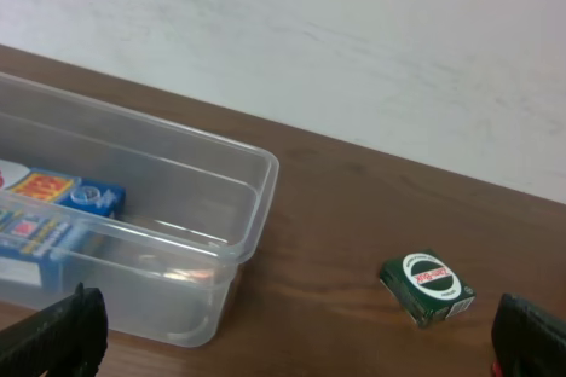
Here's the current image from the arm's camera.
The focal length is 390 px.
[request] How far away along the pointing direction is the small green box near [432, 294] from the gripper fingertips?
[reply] Approx. 7.6 in.
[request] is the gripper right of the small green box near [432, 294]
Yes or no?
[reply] No.
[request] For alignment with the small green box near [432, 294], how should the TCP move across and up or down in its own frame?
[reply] 4.5 in right, 6.2 in down.
